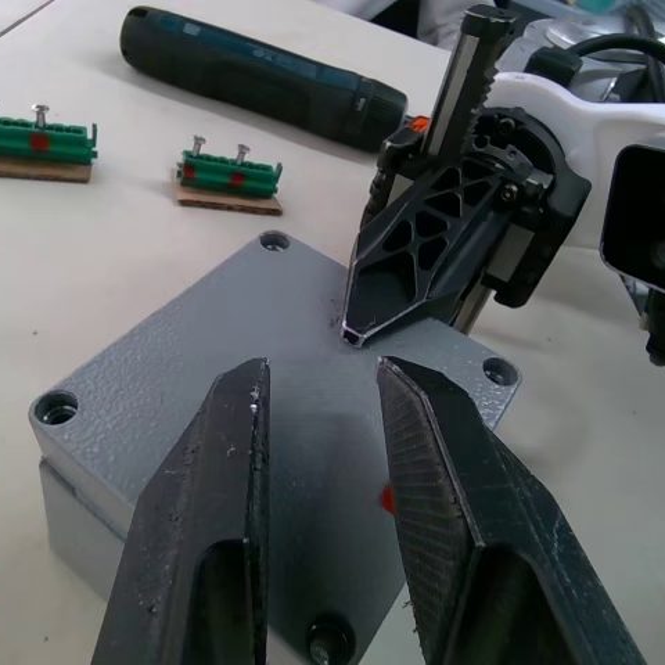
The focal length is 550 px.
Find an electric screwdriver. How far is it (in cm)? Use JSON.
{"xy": [202, 58], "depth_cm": 31.0}
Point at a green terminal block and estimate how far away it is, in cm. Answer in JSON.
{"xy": [202, 172], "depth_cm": 24.9}
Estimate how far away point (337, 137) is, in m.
0.334
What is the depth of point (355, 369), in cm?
11.6
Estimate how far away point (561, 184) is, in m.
0.159
